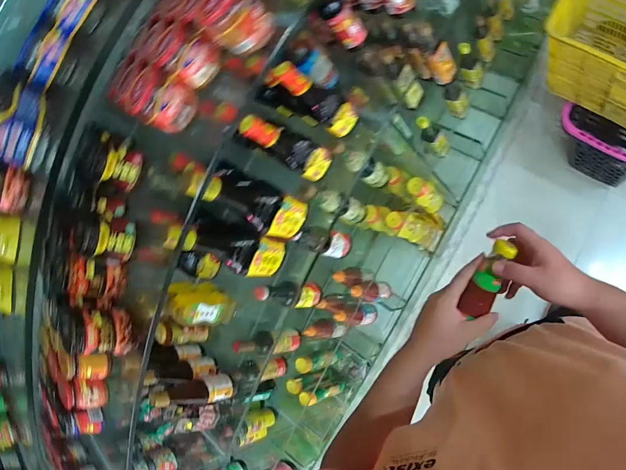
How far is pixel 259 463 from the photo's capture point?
1.816m

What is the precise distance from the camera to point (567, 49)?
0.686 metres

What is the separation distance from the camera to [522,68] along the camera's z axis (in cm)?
122.1

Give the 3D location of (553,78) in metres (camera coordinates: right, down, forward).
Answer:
(0.707, -0.493, 0.845)

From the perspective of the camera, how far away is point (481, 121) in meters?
1.436

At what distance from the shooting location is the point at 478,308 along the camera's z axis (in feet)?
1.437

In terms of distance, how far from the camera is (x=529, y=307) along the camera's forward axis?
4.400 ft

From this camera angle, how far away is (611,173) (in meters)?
1.038

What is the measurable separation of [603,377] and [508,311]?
138.8 centimetres

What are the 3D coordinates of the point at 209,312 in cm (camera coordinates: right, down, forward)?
(-22.8, 16.3, 74.5)

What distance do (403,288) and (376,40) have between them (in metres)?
0.865

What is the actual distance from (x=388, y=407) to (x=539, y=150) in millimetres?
1491

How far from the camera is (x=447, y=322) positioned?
44.8 centimetres

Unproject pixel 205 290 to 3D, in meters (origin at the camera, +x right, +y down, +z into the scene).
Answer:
(-0.251, 0.122, 0.795)

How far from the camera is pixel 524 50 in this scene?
1158mm
